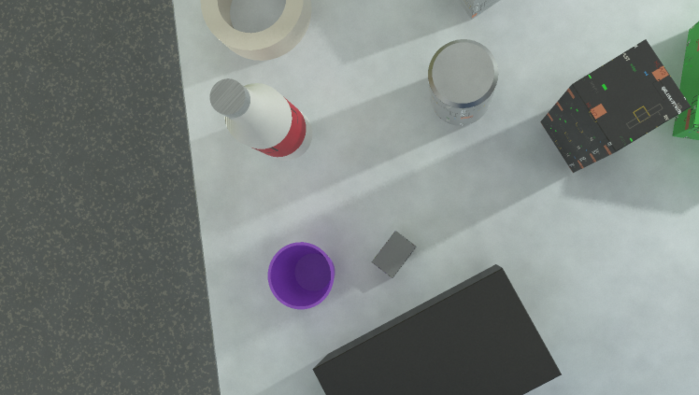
The can @ (462, 81) lies at roughly seventy-one centimetres from the camera.
From the lens, point (349, 62) is about eighty-four centimetres away.
Of the bottle @ (262, 119) and the cup @ (301, 275), the one farther from the camera is the cup.
Going straight from the cup @ (301, 275) to point (291, 128) covers eighteen centimetres.
In the real scene, point (204, 292) and the box @ (613, 106) are separated by one hundred twenty-two centimetres, point to point.
A straight line from the can @ (462, 81) to the bottle @ (262, 119) would be nineteen centimetres long.
In the real scene, point (533, 345) and point (423, 369) are separated by eleven centimetres, point to point.
